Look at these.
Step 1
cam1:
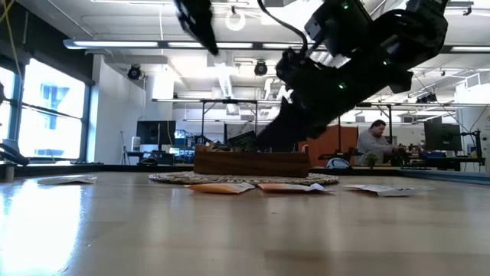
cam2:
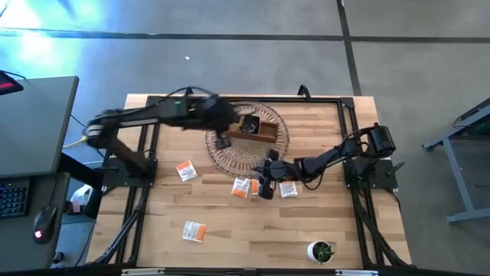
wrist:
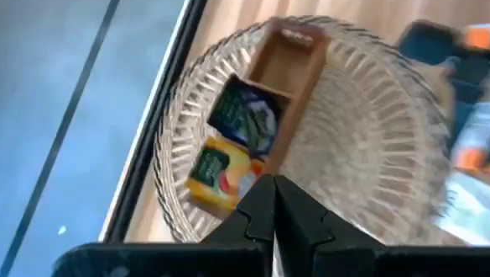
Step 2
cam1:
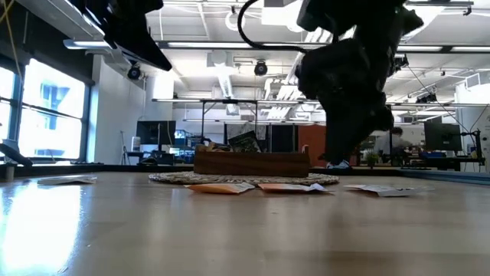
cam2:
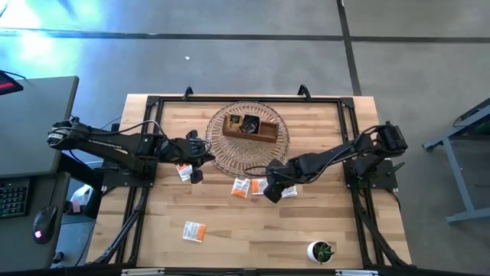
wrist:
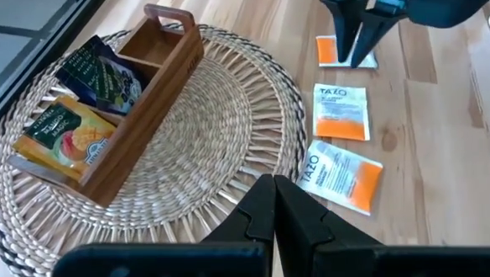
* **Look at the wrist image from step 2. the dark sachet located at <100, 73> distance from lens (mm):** 282
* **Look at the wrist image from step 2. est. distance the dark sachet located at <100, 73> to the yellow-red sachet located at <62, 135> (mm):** 72
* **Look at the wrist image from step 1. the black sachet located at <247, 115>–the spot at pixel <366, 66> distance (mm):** 175
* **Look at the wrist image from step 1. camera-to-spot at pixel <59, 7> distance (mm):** 2037
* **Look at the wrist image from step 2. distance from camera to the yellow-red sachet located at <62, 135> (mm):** 261
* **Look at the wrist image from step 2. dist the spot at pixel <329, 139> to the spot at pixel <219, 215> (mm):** 150
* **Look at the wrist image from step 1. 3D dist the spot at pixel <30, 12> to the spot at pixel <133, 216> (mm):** 2498
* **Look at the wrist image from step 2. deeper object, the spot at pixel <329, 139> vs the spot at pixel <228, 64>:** spot at pixel <228, 64>
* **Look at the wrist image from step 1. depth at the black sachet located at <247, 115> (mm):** 308
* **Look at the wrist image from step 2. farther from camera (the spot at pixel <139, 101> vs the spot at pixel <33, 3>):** spot at pixel <33, 3>
